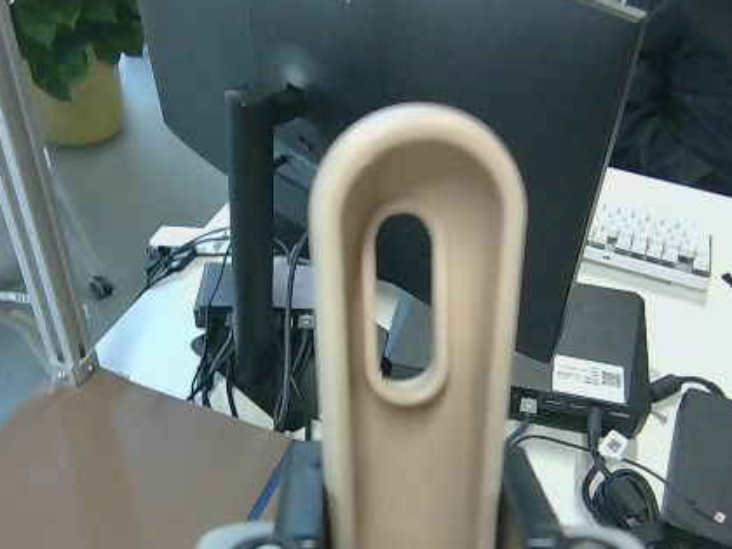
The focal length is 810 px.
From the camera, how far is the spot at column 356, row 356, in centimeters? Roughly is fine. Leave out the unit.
14

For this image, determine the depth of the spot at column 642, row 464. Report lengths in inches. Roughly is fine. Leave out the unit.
30

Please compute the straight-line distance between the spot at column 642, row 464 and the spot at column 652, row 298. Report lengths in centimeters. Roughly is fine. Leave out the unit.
26

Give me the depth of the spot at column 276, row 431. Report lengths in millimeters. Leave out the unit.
705

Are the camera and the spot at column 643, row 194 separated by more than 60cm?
Yes.

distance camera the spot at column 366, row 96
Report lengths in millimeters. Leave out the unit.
639

